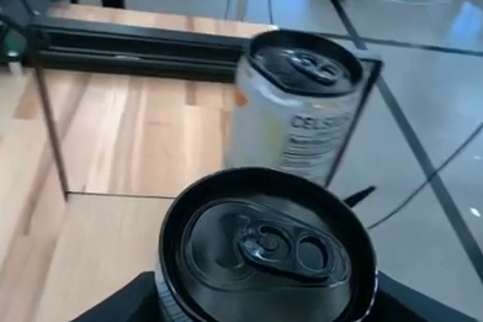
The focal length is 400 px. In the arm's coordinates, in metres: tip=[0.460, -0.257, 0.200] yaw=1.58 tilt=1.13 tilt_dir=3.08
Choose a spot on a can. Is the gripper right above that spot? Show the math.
Can: at (265, 290)
Spot straight below the gripper: (266, 286)
Gap right in the picture: about -0.004 m
Gap up in the picture: about -0.008 m
Picture right, in the arm's axes = (cos(yaw), sin(yaw)) = (cos(1.58), sin(1.58)) = (-0.009, 1.000)
Picture up, in the arm's axes = (-sin(yaw), cos(yaw)) = (-1.000, -0.009)
Move = gap right * picture right + gap up * picture up = -0.004 * (-0.009, 1.000) + (-0.008) * (-1.000, -0.009) = (0.008, -0.004) m
New position = tip + move = (0.460, -0.257) + (0.008, -0.004) = (0.468, -0.261) m
Length of the move = sqrt(0.008^2 + (-0.004)^2) = 0.009 m
Lined up (within 0.02 m)? 0.009 < 0.02, so yes
